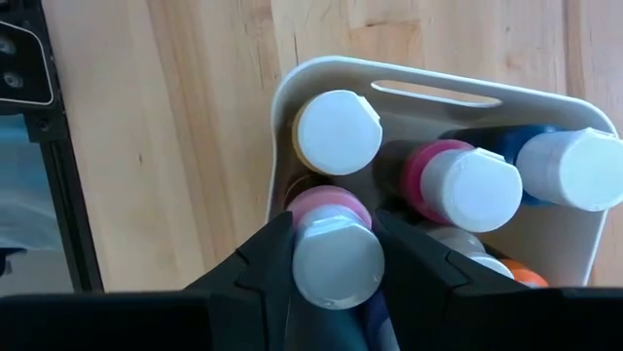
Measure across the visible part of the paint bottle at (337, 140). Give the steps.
Real span: about 2.7 cm
Opposite edges: (337, 90), (337, 175)
Apparent span = 175 - 90 = 85 px
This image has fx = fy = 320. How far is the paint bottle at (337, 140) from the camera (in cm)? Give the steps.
Depth = focal length * real span / apparent span = 320 * 2.7 / 85 = 10.2 cm
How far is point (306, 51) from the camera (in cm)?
19.7
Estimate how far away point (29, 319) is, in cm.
3.5
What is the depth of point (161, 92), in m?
0.200
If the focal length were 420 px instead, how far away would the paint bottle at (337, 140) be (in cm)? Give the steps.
Depth = focal length * real span / apparent span = 420 * 2.7 / 85 = 13.3 cm
